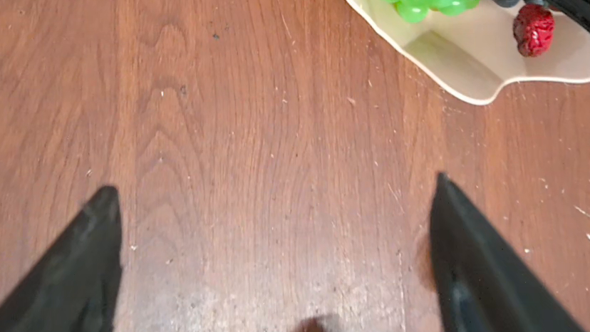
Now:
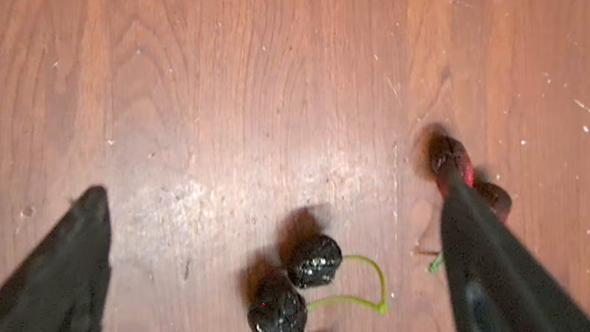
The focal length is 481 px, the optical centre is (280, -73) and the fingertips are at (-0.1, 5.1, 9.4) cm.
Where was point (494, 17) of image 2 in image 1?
[487, 123]
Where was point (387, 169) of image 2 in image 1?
[392, 279]
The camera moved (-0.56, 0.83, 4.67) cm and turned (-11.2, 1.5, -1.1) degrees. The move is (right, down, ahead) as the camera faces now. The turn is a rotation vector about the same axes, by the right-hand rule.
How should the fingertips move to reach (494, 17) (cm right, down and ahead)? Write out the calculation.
Same point in image 1: (487, 123)
Lens distortion: small
Without the rotation = (487, 123) rotated by (11.2, -1.5, 1.1) degrees = (458, 22)
Disparity in x = 458 - 494 = -36 px
Pixels from centre = 458 - 280 = 178 px
Depth = (focal length * move right - pixels from centre * move ahead) / disparity = (481 * (-0.56) - 178 * 4.67) / (-36) = (-269.36 - 831.26) / (-36) = -1100.62 / (-36) = 30.6 cm
Right of the camera ≈ 13.7 cm
Down from the camera ≈ 5.4 cm
From the fingertips = (right, down, depth) - fingertips = (13.7, 5.4, 30.6) - (-0.1, 5.1, 9.4) = (13.8, 0.3, 21.2) cm
Would the fingertips close on that exact spot? no
